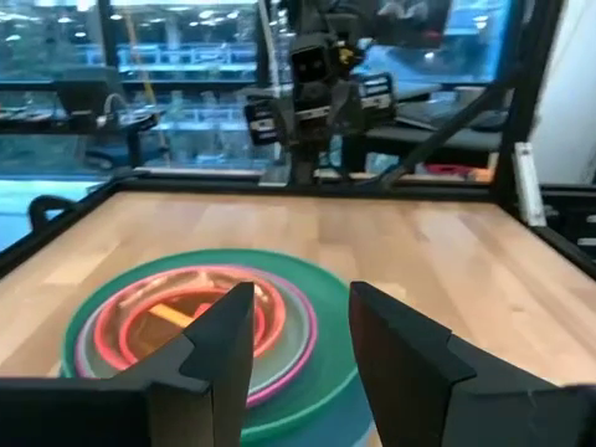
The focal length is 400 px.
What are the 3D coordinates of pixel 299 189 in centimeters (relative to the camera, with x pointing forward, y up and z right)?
(76.9, 6.5, 0.1)

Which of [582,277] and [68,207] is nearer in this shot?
[582,277]

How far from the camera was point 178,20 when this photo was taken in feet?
9.881

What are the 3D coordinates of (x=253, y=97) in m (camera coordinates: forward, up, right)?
(0.523, 0.165, -0.059)

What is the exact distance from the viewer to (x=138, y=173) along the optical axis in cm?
81.1

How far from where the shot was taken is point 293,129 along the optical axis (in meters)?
0.504

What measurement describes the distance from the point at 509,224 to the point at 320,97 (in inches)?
15.76

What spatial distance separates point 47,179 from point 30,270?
3307 millimetres

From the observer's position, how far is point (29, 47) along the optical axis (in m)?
3.012

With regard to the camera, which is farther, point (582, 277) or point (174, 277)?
point (582, 277)

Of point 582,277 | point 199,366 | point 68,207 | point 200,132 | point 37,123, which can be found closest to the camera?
point 199,366

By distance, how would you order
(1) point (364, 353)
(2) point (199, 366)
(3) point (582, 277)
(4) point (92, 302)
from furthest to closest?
(3) point (582, 277)
(4) point (92, 302)
(1) point (364, 353)
(2) point (199, 366)

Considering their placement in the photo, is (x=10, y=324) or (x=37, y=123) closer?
(x=10, y=324)

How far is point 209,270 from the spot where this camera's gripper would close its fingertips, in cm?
31.0

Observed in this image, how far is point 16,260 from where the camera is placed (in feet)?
1.561

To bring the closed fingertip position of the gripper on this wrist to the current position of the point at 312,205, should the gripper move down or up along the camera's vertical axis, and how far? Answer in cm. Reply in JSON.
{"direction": "up", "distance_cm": 5.2}

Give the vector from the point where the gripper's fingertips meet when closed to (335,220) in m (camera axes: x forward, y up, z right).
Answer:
(0.555, 0.025, 0.059)

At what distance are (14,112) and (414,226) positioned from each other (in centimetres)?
220.1

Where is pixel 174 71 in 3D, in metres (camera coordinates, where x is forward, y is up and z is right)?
(3.127, 1.211, -0.987)

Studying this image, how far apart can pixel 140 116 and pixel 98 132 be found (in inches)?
12.81

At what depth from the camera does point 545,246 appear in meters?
0.608

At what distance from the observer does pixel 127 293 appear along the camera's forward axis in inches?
14.64

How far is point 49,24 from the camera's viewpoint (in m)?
2.971

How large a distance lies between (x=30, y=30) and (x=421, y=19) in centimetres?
317.5

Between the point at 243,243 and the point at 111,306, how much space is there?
0.240 meters

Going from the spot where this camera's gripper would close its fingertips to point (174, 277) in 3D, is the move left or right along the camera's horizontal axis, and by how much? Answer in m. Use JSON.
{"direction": "left", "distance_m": 0.126}

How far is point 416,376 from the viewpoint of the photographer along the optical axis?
71 millimetres
